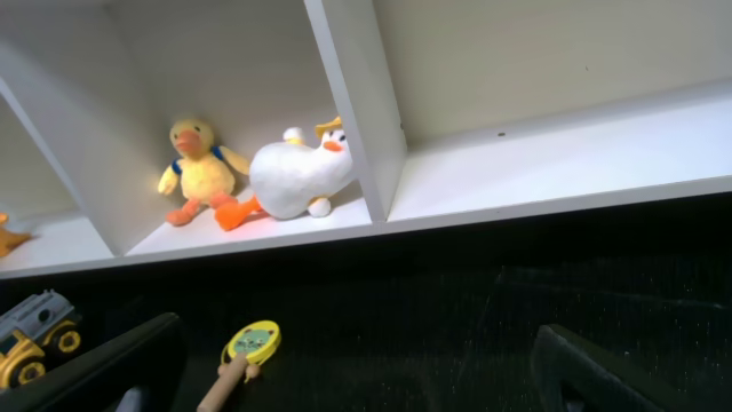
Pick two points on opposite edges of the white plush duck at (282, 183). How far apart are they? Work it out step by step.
True size: about 7.4 cm
Edges: (273, 144), (291, 217)
Size in the image = sqrt((291 - 273)^2 + (217 - 144)^2) = 75 px
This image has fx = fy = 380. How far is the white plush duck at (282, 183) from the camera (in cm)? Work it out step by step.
Distance = focal length * true size / size in the image = 380 * 7.4 / 75 = 37.5 cm
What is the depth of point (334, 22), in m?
0.274
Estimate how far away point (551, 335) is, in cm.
9.1
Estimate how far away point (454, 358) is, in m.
0.288
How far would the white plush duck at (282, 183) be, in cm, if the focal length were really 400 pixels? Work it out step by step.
Distance = focal length * true size / size in the image = 400 * 7.4 / 75 = 39.5 cm
